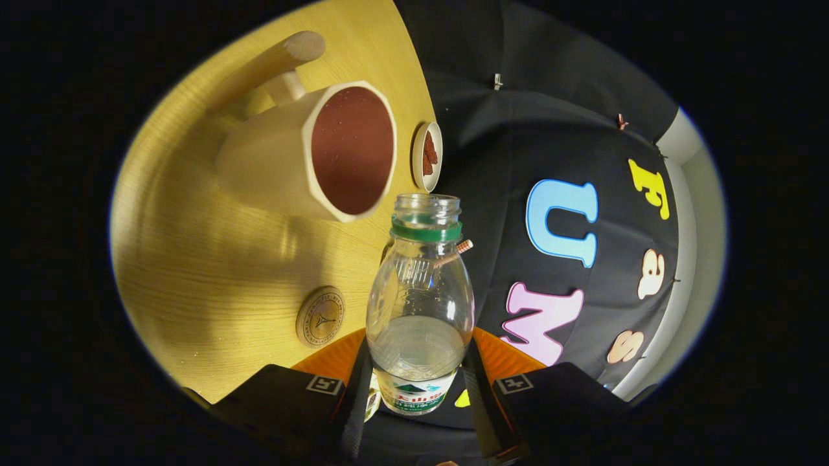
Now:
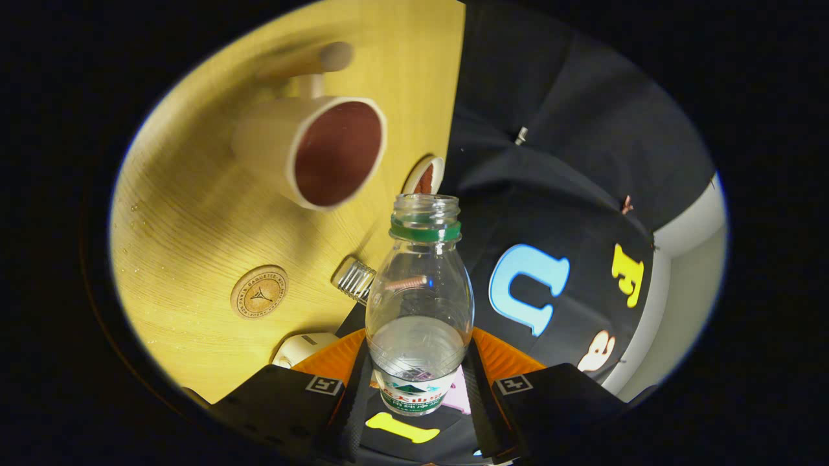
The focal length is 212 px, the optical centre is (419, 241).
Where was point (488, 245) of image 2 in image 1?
[510, 190]
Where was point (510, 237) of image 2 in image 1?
[528, 177]
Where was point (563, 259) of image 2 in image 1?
[587, 184]
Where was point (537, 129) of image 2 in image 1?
[509, 71]
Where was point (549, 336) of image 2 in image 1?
[601, 265]
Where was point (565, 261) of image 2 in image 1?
[589, 186]
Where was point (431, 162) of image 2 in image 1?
[427, 129]
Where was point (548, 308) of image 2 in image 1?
[590, 237]
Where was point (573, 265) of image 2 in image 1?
[598, 188]
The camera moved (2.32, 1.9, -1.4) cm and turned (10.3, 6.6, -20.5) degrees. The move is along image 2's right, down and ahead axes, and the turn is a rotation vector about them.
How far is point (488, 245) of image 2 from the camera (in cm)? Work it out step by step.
Match in image 1: (510, 190)
Lens distortion: too large to triangulate
Depth by eye ≈ 71.5 cm
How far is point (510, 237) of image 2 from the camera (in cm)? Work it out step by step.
Match in image 1: (528, 177)
Lens distortion: too large to triangulate
Depth by eye ≈ 73.1 cm
